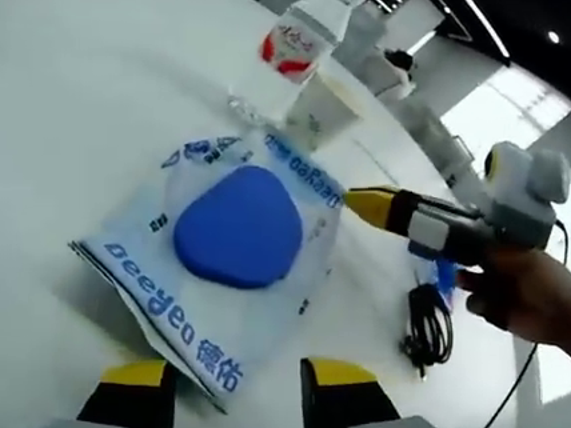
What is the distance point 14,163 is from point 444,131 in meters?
2.002

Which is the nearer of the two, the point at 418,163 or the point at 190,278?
the point at 190,278

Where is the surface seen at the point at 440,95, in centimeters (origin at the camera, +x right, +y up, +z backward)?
(269.2, 200.8, -398.3)

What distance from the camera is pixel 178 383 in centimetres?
11.6

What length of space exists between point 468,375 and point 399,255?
10.64 inches

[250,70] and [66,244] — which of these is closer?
[66,244]

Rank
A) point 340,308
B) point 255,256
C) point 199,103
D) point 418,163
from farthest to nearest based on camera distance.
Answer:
point 418,163, point 199,103, point 340,308, point 255,256

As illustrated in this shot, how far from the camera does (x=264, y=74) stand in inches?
9.59

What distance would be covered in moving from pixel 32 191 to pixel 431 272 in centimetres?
46.9

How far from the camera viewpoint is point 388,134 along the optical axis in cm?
66.1

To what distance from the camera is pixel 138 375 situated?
0.076m

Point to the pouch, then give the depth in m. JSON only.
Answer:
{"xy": [226, 255], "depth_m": 0.161}

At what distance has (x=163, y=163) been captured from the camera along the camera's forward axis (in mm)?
173

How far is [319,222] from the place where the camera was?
24.0 cm

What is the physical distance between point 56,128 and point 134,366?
161 millimetres

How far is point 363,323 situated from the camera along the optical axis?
228 mm

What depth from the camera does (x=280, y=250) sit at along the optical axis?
19.2cm

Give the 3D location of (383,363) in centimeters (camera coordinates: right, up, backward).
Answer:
(9.3, -13.2, -22.0)
